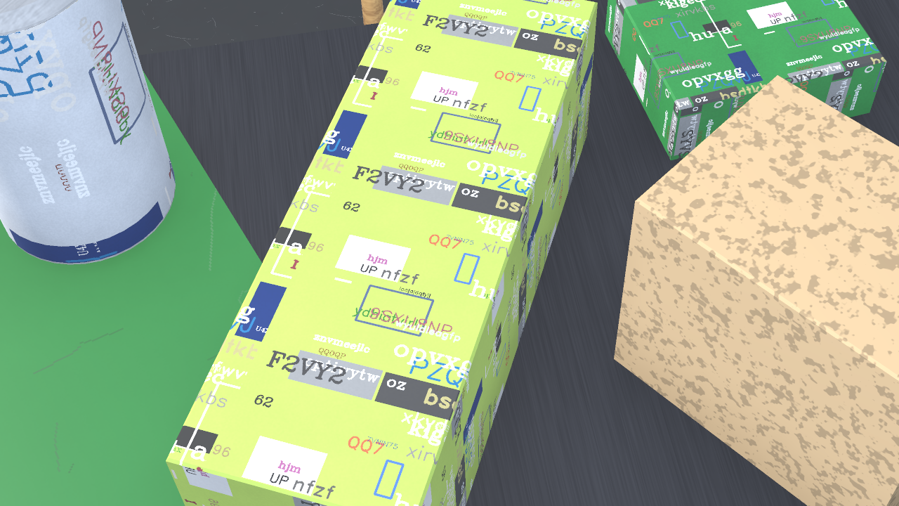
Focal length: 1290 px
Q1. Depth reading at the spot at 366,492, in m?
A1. 0.341

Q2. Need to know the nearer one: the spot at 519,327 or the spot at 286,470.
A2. spot at 286,470

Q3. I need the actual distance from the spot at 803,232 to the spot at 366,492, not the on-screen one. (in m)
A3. 0.144

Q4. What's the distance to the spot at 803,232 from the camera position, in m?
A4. 0.368

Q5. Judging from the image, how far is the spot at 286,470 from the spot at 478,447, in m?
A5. 0.086

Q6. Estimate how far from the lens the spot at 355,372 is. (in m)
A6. 0.364

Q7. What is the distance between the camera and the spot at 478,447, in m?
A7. 0.414

